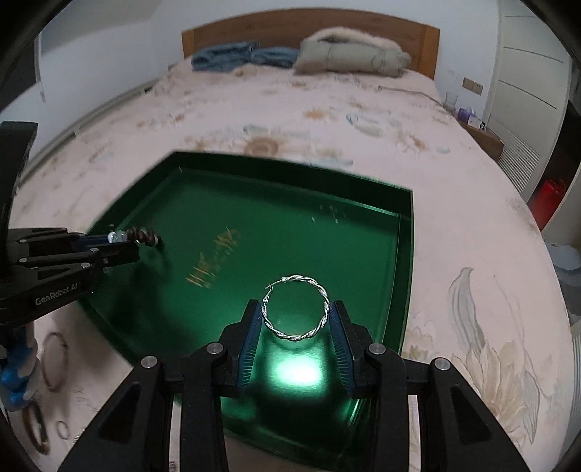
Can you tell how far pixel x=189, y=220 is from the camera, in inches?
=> ~8.3 in
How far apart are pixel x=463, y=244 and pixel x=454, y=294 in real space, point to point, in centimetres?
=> ~6.7 cm
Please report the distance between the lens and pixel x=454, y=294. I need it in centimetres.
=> ~14.4 cm
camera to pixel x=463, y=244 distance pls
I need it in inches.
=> ~7.0 in
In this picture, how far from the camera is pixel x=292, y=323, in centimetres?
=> ~14.4 cm
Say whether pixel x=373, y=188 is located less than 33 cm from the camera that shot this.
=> Yes
